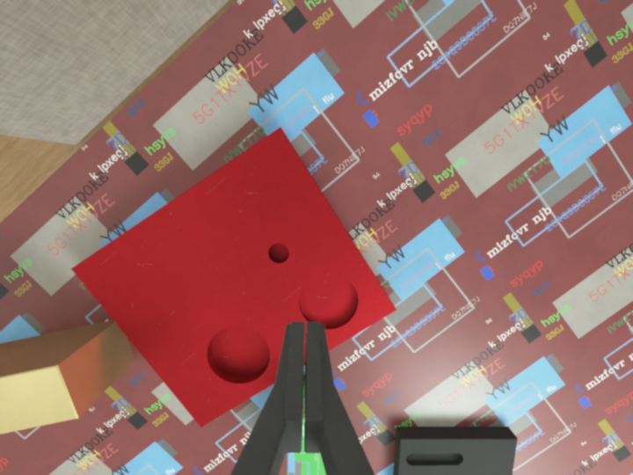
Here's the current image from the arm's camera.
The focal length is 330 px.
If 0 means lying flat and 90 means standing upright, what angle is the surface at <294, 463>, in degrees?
0
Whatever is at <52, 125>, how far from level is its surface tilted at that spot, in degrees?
90
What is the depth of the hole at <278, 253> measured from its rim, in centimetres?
1.4
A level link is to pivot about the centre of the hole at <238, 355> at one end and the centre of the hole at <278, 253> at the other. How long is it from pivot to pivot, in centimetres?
9.3
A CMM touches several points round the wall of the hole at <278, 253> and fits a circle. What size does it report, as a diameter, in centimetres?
1.6
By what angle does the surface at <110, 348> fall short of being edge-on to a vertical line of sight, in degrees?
0
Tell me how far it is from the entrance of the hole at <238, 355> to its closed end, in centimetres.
1.3
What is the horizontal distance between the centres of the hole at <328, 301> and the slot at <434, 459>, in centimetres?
18.0
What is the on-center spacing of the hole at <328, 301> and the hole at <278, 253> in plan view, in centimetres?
5.6
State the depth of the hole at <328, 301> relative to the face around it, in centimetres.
0.6
